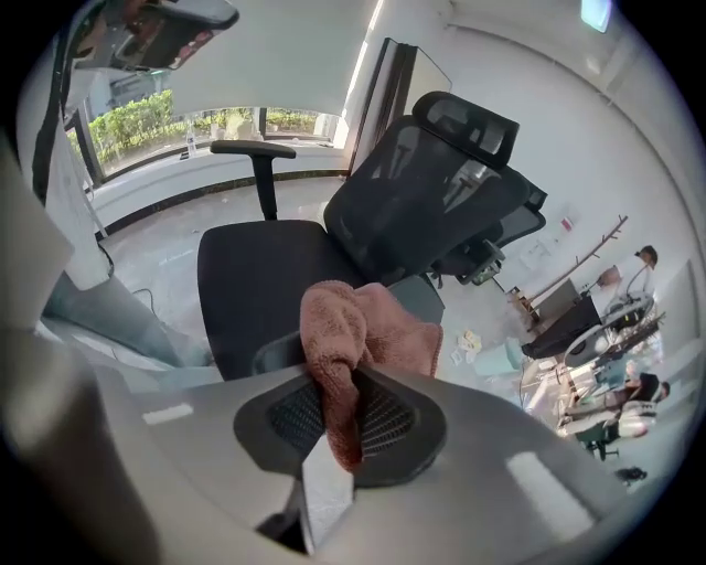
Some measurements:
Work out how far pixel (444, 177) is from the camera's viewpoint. approx. 14.5 inches
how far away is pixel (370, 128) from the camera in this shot approx. 60.6 inches
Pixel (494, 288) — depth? approx. 64.2 inches
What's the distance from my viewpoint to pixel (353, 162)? approx. 72.0 inches
